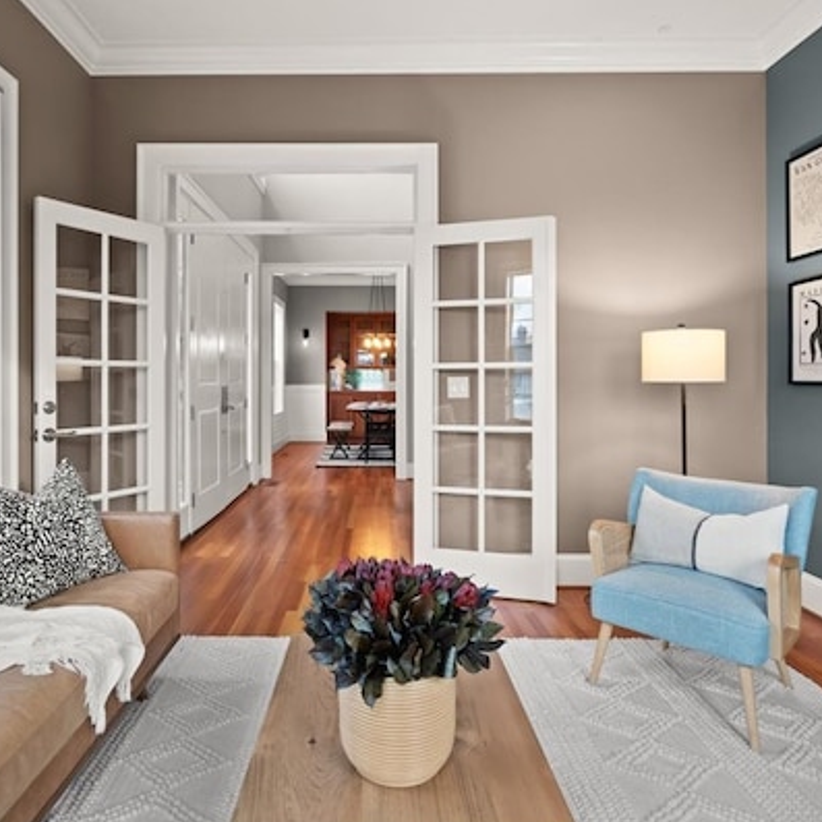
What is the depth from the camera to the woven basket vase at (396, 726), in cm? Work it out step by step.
Edges: (338, 732), (456, 732)
Actual size across the view ≈ 24.7 cm
Apparent size = 456 − 338 = 118 px
Focal length ≈ 600 px
Distance = focal length × actual size / apparent size = 600 × 24.7 / 118 = 125.6 cm
